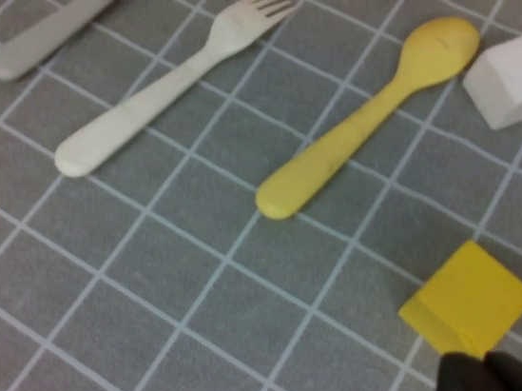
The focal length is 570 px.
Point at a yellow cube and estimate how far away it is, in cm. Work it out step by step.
Position in the image: (468, 300)
Edge pixels: (431, 344), (503, 265)
Apparent size = √((503 - 431)² + (344 - 265)²) = 107 px
Actual size ≈ 4.7 cm
Depth = focal length × actual size / apparent size = 570 × 4.7 / 107 = 25.0 cm
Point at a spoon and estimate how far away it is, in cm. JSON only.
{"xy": [366, 120], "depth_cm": 29.7}
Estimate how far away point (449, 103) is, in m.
0.305
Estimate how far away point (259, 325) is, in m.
0.267
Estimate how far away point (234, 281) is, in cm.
27.5
